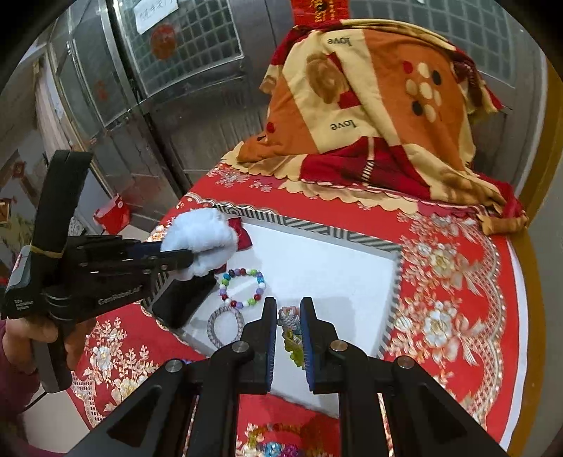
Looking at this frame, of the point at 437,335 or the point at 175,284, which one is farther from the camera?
the point at 175,284

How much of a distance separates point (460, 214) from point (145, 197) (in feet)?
6.720

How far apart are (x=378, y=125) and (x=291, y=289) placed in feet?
1.236

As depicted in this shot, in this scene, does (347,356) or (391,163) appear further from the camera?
(391,163)

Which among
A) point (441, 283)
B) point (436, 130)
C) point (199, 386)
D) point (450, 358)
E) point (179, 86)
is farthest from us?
point (179, 86)

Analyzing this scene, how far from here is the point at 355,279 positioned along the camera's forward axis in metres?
0.286

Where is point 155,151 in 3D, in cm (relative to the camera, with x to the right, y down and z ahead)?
(-74.1, -56.5, 99.5)

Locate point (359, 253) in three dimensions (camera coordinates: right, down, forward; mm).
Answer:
(112, 7, 309)

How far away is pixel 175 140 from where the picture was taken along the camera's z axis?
0.942 m

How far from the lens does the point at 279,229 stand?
0.359m

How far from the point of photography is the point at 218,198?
466mm

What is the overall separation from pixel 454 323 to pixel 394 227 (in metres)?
0.185

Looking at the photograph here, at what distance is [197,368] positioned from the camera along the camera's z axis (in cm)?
6.4

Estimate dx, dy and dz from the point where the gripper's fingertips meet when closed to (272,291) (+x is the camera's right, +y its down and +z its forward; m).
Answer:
(-0.016, 0.022, 0.167)

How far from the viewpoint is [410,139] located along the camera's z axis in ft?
1.127

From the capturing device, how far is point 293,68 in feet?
1.281

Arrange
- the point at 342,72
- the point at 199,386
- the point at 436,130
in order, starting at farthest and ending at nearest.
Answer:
the point at 342,72 > the point at 436,130 > the point at 199,386

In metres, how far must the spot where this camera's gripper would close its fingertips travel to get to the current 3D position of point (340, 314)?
0.155

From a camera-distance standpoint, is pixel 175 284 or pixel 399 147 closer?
pixel 175 284

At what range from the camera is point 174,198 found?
4.229ft

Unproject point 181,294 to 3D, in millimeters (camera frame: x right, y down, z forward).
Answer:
(-146, 64, 282)

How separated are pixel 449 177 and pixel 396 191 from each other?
0.122 metres

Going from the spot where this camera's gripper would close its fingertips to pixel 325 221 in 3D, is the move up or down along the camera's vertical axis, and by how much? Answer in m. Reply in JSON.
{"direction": "up", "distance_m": 0.084}

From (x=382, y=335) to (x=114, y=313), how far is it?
1.502 feet

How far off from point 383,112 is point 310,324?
1.506 feet

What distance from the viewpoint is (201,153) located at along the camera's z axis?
958 millimetres

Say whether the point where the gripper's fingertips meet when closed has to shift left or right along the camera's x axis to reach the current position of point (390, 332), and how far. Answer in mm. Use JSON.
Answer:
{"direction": "right", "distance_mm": 113}
